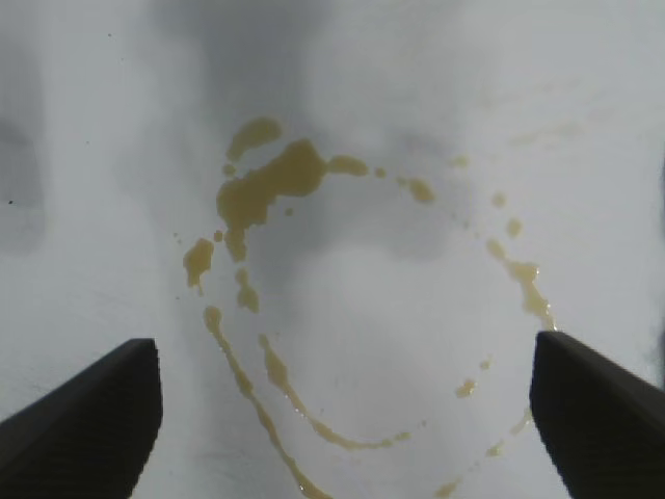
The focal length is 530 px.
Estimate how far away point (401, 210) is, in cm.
26.5
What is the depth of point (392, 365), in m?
0.276
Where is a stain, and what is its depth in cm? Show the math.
Location: (197, 259)
Edge pixels: (189, 286), (204, 238)
Size in pixels = √((204 − 189)² + (286 − 238)²) = 50 px
True size ≈ 3.0 cm
Distance from the camera = focal length × true size ÷ size in pixels = 530 × 3.0 ÷ 50 = 31.8 cm
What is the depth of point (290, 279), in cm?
28.9
